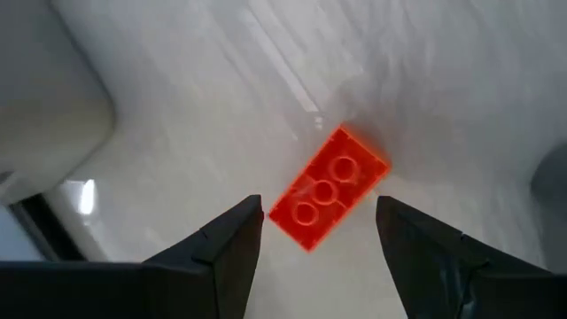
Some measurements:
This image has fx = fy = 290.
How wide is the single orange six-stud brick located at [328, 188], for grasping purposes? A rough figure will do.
roughly 3 centimetres
